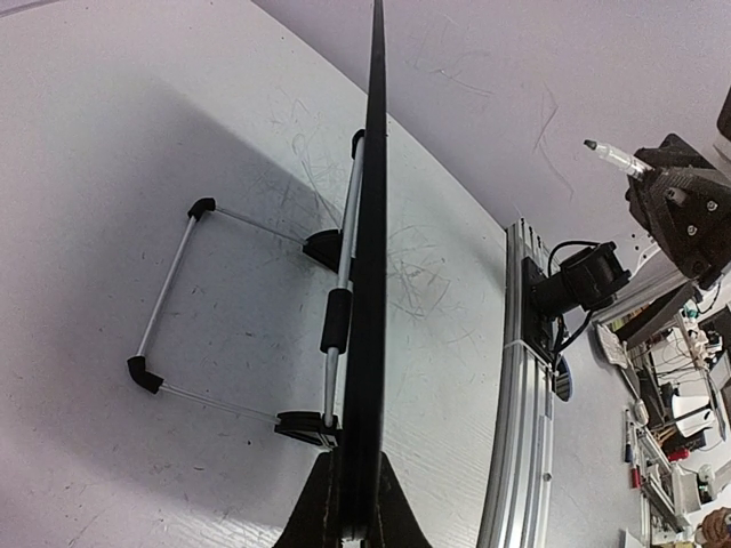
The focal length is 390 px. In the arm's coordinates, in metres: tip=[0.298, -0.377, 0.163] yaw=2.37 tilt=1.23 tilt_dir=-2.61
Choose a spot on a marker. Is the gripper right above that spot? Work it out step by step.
Marker: pixel (633, 166)
Going straight down, the gripper lands at: (197, 492)
Gap right in the picture ≈ 0.101 m
Gap up in the picture ≈ 0.119 m
Picture right, in the arm's axes = (cos(yaw), sin(yaw)) = (cos(2.37), sin(2.37)) = (-0.717, 0.697)
Picture up, in the arm's axes = (-sin(yaw), cos(yaw)) = (-0.697, -0.717)
Move = gap right · picture right + gap up · picture up = 0.101 · (-0.717, 0.697) + 0.119 · (-0.697, -0.717) = (-0.155, -0.015) m
New position = tip + move = (0.298, -0.377) + (-0.155, -0.015) = (0.143, -0.392) m
Length of the move = √((-0.155)² + (-0.015)²) = 0.156 m
Lined up (within 0.02 m)? 0.156 ≥ 0.02, so no
